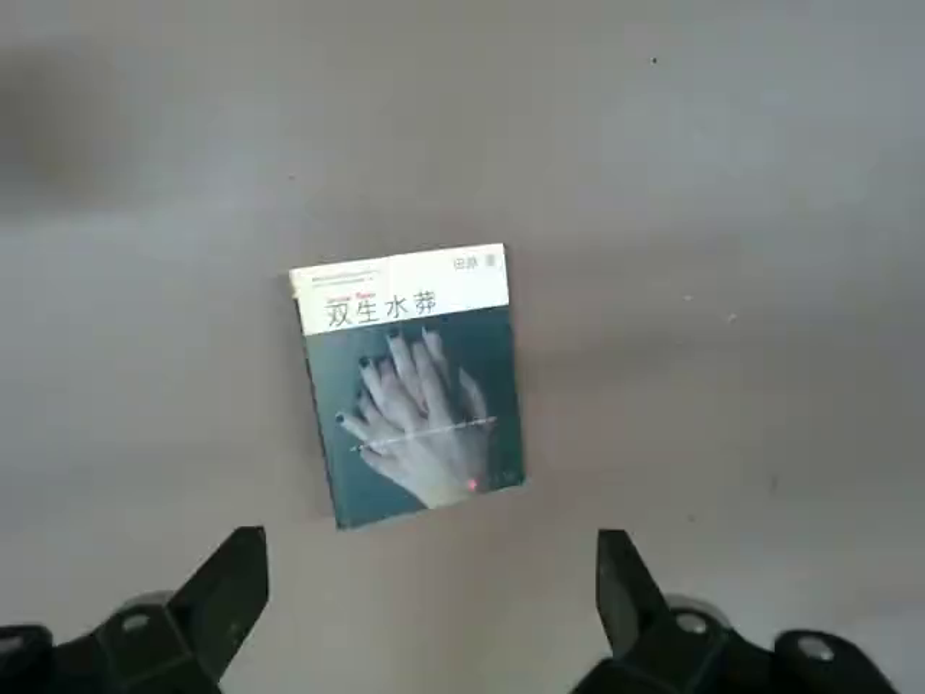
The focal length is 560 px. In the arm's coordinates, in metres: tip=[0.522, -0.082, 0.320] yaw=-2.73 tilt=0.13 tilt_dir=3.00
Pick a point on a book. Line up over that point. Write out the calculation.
Book: at (412, 382)
Going straight down, the gripper lands at: (419, 346)
Error right in the image ≈ -0.006 m
Error up in the image ≈ -0.028 m
Image right, in the arm's axes = (cos(yaw), sin(yaw)) = (cos(-2.73), sin(-2.73)) = (-0.916, -0.400)
Image up, in the arm's axes = (-sin(yaw), cos(yaw)) = (0.400, -0.916)
Move = error right × image right + error up × image up = -0.006 × (-0.916, -0.400) + (-0.028) × (0.400, -0.916) = (-0.006, 0.028) m
New position = tip + move = (0.522, -0.082) + (-0.006, 0.028) = (0.516, -0.054) m
Length of the move = √((-0.006)² + 0.028²) = 0.029 m
Lined up already (within 0.02 m)? 0.029 ≥ 0.02, so no
